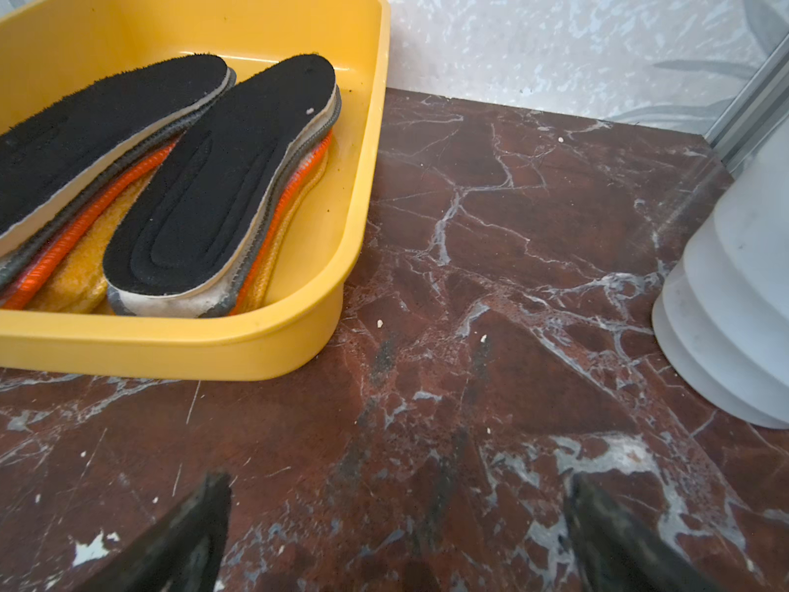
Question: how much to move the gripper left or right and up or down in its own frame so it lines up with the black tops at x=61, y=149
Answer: You'd move 0.197 m to the left and 0.074 m up.

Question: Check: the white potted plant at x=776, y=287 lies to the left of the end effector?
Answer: no

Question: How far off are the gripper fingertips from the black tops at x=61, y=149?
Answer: It measures 0.257 m.

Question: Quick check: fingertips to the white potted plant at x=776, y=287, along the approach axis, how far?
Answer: Still 0.061 m.

